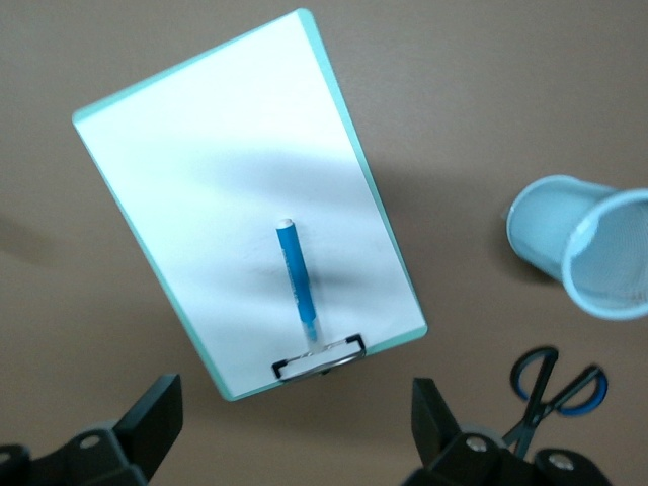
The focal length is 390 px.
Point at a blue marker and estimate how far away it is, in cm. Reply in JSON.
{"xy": [287, 232], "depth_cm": 34.5}
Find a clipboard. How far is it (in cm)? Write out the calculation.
Position in the image: (233, 142)
Edge pixels: (152, 267), (368, 169)
Size in the image = sqrt((368 - 152)^2 + (267 - 169)^2) = 237 px
True size ≈ 22.2 cm
Distance = focal length * true size / size in the image = 390 * 22.2 / 237 = 36.5 cm
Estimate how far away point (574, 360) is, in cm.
39.2
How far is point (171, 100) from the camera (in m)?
0.329
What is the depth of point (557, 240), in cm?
27.4
